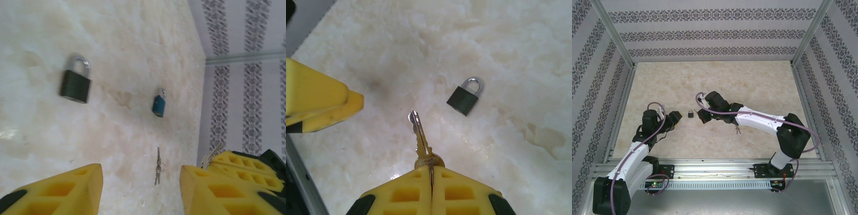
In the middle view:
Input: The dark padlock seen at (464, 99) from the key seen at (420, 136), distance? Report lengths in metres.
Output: 0.141 m
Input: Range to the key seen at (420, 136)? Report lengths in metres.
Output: 0.096 m
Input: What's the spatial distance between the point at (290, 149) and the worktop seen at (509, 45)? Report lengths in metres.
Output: 0.420 m
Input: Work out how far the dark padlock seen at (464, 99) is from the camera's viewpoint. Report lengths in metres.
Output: 0.225 m
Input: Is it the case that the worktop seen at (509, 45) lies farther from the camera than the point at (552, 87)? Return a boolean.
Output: true
